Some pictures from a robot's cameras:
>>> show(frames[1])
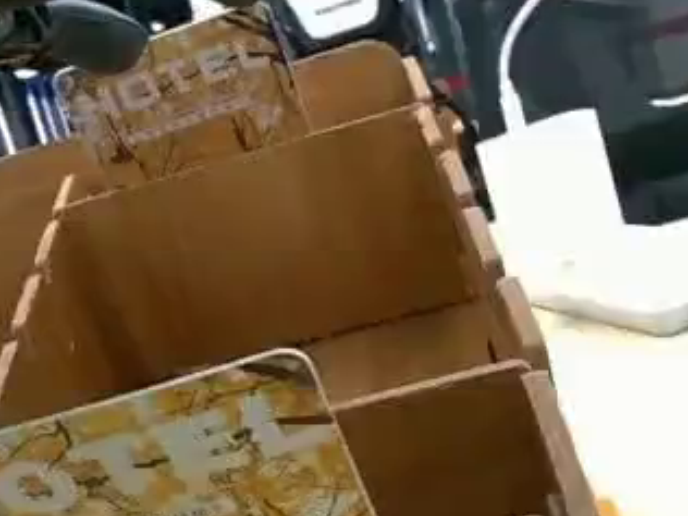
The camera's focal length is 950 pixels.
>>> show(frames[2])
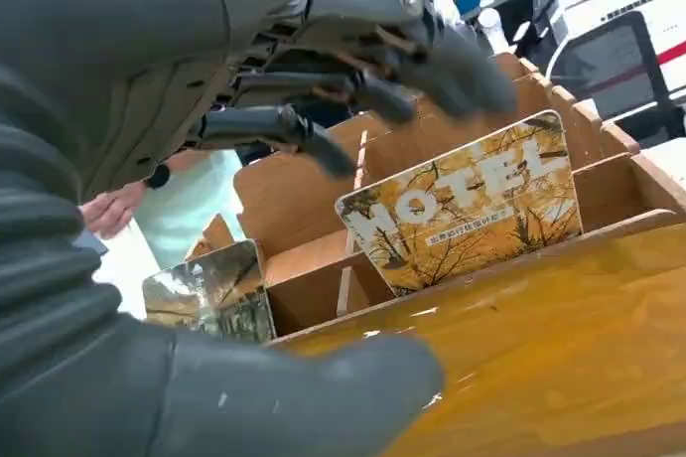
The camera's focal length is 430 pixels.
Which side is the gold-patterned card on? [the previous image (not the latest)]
left
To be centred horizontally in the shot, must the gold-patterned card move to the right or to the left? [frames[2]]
left
